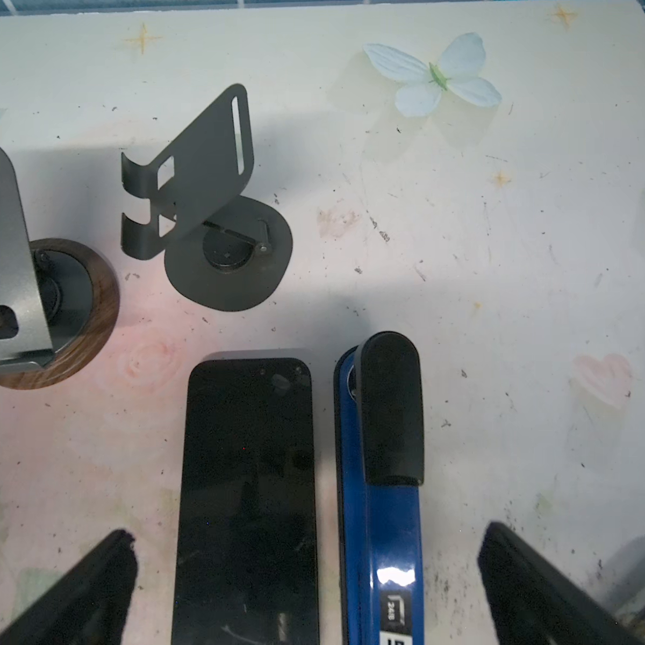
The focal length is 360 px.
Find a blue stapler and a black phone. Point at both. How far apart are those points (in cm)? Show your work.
Blue stapler: pixel (377, 379), depth ≈ 16.4 cm
Black phone: pixel (245, 554), depth ≈ 18.6 cm
Difference in the image plane ≈ 10.6 cm
Depth difference = 18.6 - 16.4 = 2.2 cm
Straight-line distance = √(difference in the image plane² + depth difference²) = √(10.6² + 2.2²) = 10.8 cm
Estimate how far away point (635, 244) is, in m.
0.260
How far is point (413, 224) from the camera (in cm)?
26.0
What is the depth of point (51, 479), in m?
0.202
